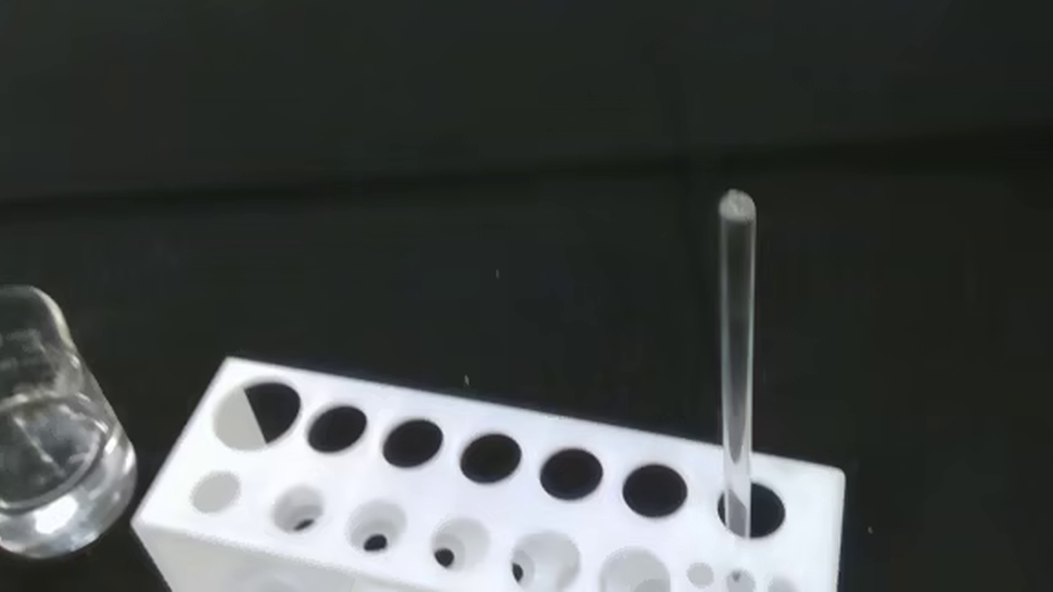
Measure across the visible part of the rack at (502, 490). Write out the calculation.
Real size ≈ 23.2 cm
Opposite edges: (158, 474), (843, 474)
Size in the image = 843 − 158 = 685 px
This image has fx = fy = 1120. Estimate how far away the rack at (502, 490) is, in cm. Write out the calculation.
Distance = focal length × real size ÷ size in the image = 1120 × 23.2 ÷ 685 = 37.9 cm
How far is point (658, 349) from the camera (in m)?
0.52
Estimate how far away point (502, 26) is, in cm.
72.3
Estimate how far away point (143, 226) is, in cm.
60.8
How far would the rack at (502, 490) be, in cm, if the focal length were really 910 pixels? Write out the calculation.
Distance = focal length × real size ÷ size in the image = 910 × 23.2 ÷ 685 = 30.8 cm
